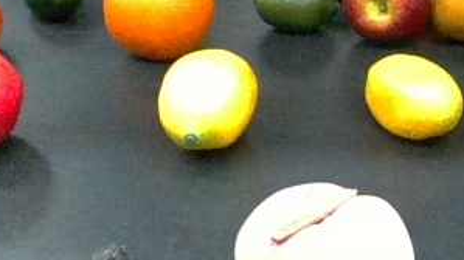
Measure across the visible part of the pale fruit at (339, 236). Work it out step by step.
True size ≈ 8.7 cm
Opposite edges: (240, 231), (412, 241)
Size in pixels = √((412 - 240)² + (241 - 231)²) = 172 px
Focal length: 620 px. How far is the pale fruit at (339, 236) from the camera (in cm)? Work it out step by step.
Depth = focal length × true size / size in pixels = 620 × 8.7 / 172 = 31.4 cm
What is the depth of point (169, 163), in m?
0.42
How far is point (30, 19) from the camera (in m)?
0.66
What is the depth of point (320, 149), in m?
0.44
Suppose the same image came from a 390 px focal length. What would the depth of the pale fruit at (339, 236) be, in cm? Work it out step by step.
Depth = focal length × true size / size in pixels = 390 × 8.7 / 172 = 19.7 cm
